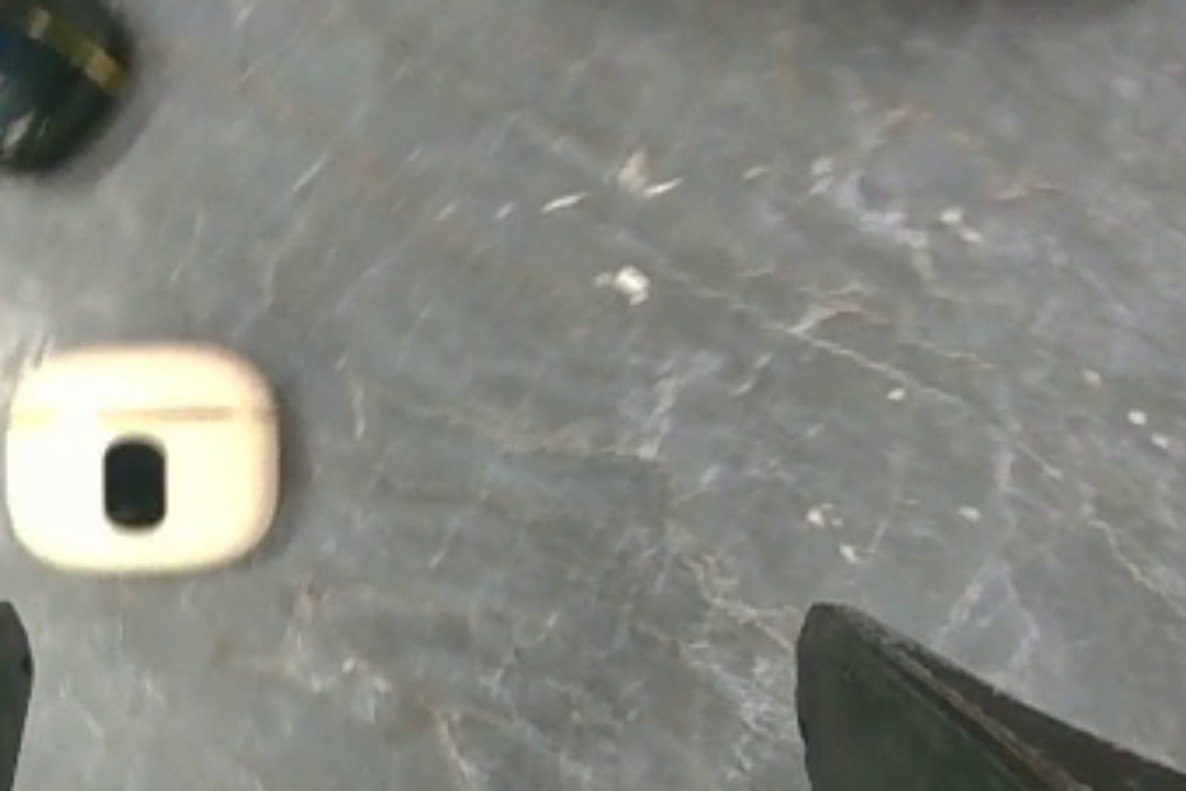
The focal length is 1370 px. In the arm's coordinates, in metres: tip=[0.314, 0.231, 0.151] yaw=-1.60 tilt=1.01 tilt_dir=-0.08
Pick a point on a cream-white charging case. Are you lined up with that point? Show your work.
Cream-white charging case: pixel (141, 449)
Spot straight below the gripper: (366, 656)
Error right in the image ≈ -0.044 m
Error up in the image ≈ 0.040 m
Image right, in the arm's axes = (cos(yaw), sin(yaw)) = (cos(-1.60), sin(-1.60)) = (-0.029, -1.000)
Image up, in the arm's axes = (-sin(yaw), cos(yaw)) = (1.000, -0.029)
Move = error right × image right + error up × image up = -0.044 × (-0.029, -1.000) + 0.040 × (1.000, -0.029) = (0.041, 0.043) m
Target = tip + move = (0.314, 0.231) + (0.041, 0.043) = (0.355, 0.274) m
Distance to move = √(0.041² + 0.043²) = 0.059 m
Lined up (within 0.02 m)? 0.059 ≥ 0.02, so no
